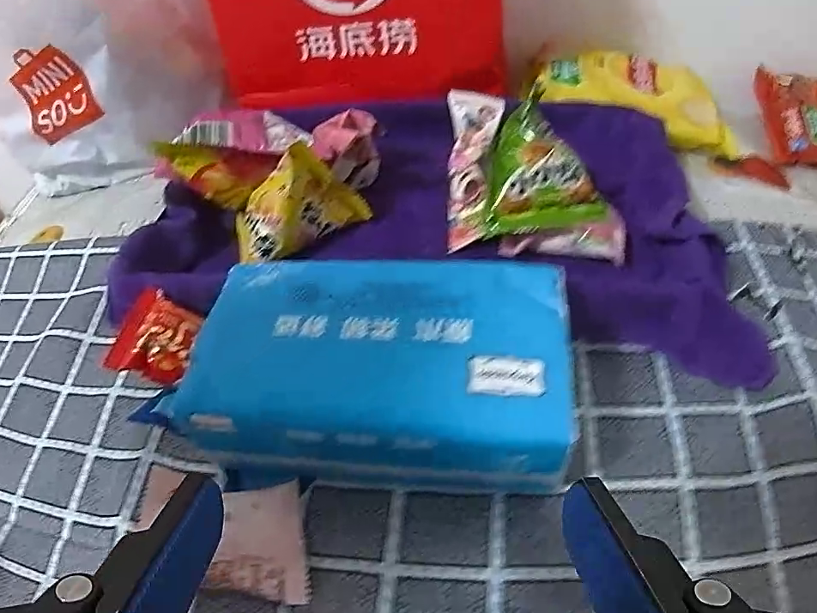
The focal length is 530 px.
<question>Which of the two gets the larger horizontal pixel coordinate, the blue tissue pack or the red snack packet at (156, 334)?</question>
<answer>The blue tissue pack</answer>
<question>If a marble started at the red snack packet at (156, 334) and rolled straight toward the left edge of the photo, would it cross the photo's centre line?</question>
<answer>No</answer>
